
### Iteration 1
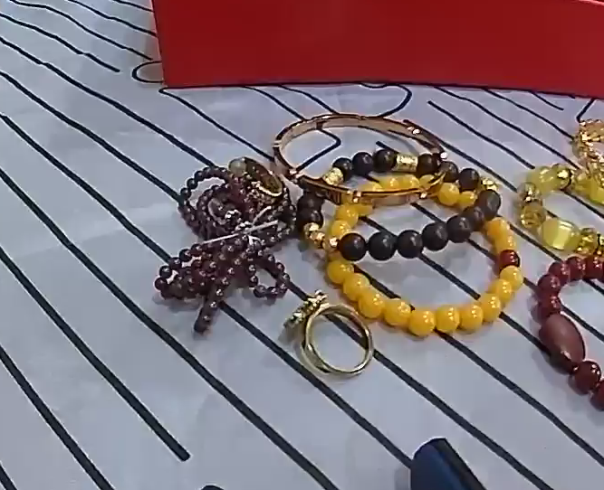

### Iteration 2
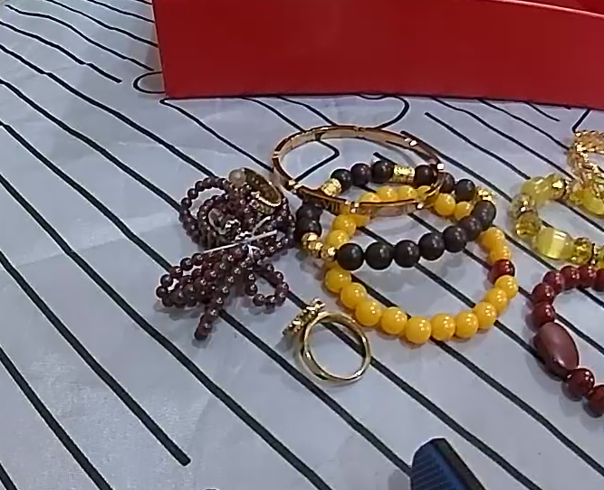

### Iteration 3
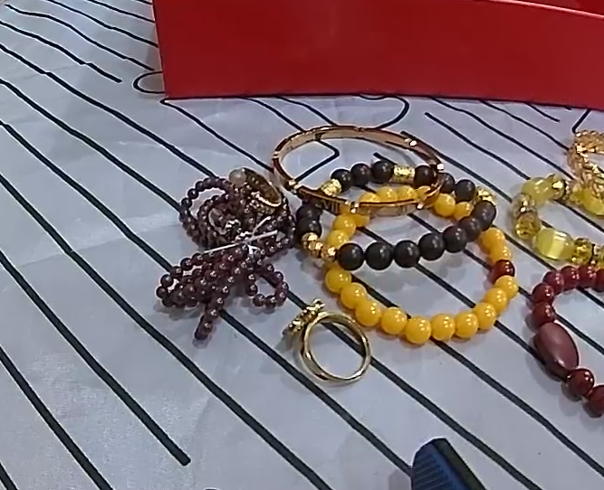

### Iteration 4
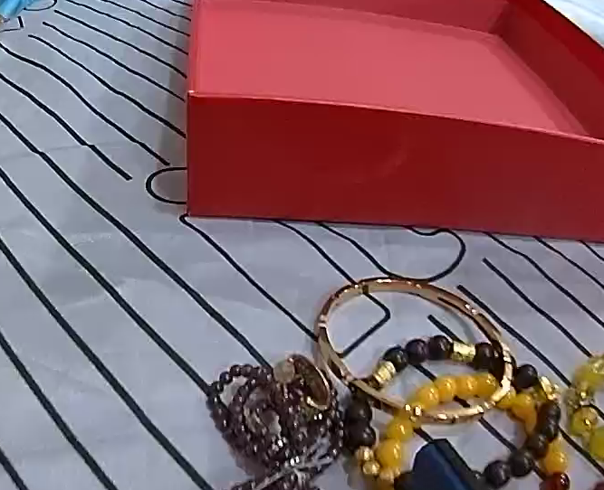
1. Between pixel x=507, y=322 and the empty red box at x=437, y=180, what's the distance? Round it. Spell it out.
five centimetres
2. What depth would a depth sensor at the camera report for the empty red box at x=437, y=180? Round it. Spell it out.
nineteen centimetres
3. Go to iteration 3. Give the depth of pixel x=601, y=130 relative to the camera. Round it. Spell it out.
twenty-four centimetres
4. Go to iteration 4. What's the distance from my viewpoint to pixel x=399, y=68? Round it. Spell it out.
thirty-two centimetres
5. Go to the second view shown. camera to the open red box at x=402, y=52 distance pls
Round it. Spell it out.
twenty-two centimetres
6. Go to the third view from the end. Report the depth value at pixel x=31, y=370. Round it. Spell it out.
thirteen centimetres
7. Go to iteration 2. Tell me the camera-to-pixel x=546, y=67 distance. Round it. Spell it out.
twenty-three centimetres
